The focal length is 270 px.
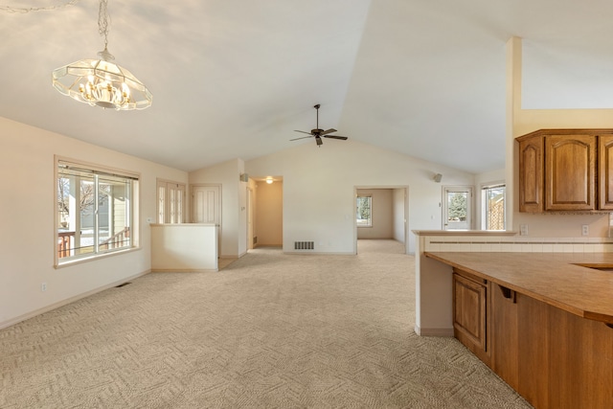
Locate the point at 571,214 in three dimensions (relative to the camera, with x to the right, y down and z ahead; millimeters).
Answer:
(2705, 98, 2760)

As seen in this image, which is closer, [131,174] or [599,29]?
[599,29]

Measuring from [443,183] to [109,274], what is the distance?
8298 mm

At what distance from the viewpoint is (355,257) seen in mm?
7516

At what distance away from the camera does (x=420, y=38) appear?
307 cm

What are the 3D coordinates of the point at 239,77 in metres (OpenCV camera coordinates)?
(-0.89, -1.70, 3.61)

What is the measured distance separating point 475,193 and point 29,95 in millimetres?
9352

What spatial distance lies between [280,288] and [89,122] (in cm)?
369

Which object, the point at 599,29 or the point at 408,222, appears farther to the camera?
the point at 408,222

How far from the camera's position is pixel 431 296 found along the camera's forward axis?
2875 millimetres

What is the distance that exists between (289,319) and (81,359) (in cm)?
201

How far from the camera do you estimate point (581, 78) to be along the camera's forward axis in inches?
122

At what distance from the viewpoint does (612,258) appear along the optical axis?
2.51 meters

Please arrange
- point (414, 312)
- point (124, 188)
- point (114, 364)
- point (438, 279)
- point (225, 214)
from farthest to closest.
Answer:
1. point (225, 214)
2. point (124, 188)
3. point (414, 312)
4. point (438, 279)
5. point (114, 364)

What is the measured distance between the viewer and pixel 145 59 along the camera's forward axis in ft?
9.20

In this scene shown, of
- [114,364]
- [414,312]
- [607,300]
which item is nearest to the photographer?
[607,300]

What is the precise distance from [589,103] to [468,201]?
15.4 ft

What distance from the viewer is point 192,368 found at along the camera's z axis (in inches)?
89.9

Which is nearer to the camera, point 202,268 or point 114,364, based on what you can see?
point 114,364

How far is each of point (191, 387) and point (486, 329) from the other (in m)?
2.45

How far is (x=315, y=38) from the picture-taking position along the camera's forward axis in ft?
10.5

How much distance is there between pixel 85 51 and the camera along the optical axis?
96.3 inches

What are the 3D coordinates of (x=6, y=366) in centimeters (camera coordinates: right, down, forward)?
(-256, 138, 231)
